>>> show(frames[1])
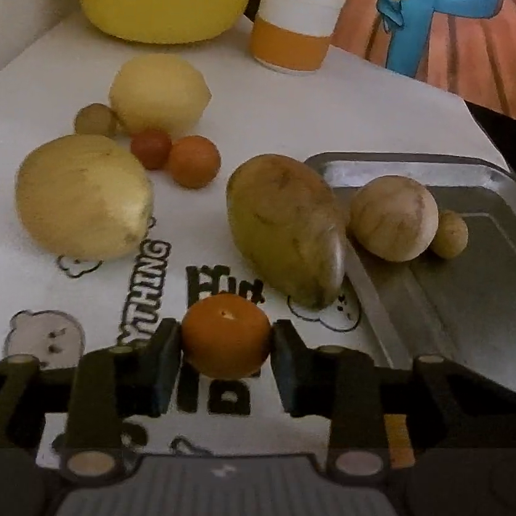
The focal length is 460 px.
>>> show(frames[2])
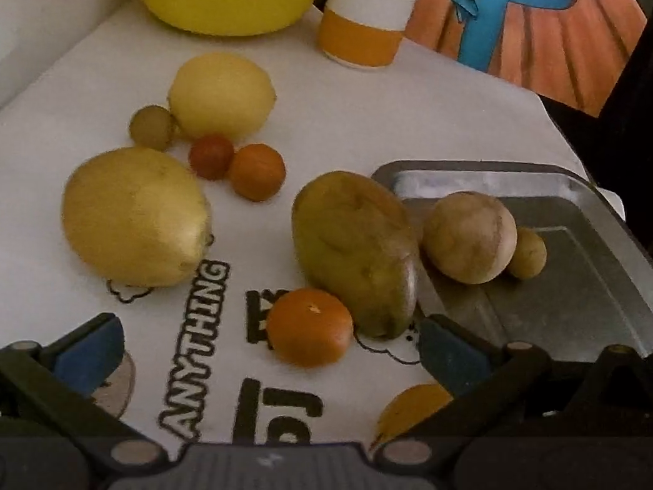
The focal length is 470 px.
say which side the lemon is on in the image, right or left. left
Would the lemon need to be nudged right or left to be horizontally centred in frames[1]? right
